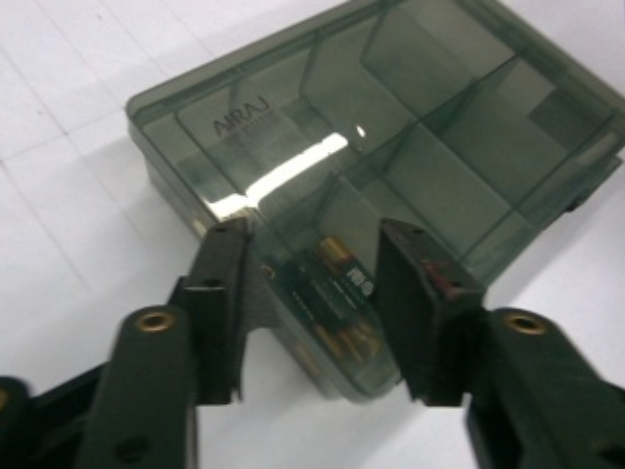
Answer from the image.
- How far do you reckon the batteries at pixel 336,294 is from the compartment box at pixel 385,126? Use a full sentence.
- The batteries at pixel 336,294 and the compartment box at pixel 385,126 are 107 millimeters apart.
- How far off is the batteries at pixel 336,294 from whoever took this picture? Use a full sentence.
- Looking through the camera, the batteries at pixel 336,294 are about 171 millimeters away.
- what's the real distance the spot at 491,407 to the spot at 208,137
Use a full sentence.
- The spot at 208,137 lies at a distance from the spot at 491,407 of about 137 millimeters.
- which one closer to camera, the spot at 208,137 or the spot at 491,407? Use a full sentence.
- In the depth comparison of the spot at 208,137 and the spot at 491,407, the closer one is the spot at 491,407.
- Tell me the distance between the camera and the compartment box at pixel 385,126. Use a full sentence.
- In camera coordinates, the compartment box at pixel 385,126 has a depth of 233 millimeters.
